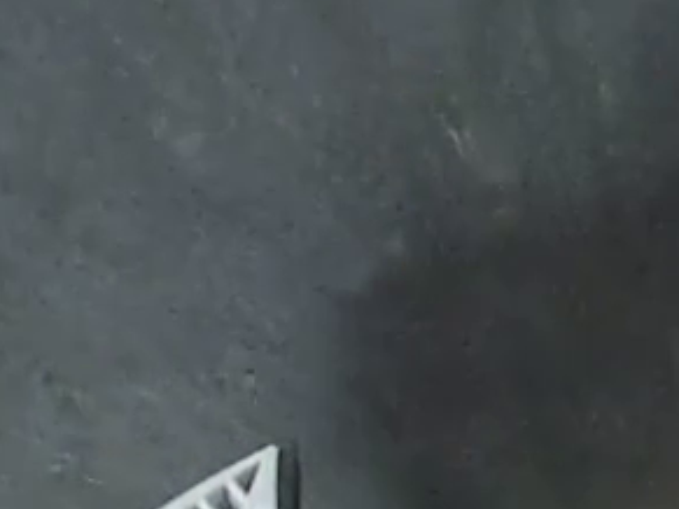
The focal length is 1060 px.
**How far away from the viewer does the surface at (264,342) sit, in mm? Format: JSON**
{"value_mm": 141}

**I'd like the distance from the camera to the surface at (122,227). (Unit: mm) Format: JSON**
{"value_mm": 144}

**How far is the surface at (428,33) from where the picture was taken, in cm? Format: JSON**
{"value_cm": 13.5}

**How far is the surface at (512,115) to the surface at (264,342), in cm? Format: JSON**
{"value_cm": 4.3}

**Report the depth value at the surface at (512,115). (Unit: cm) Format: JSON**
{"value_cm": 13.3}

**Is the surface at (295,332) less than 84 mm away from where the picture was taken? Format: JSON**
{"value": false}

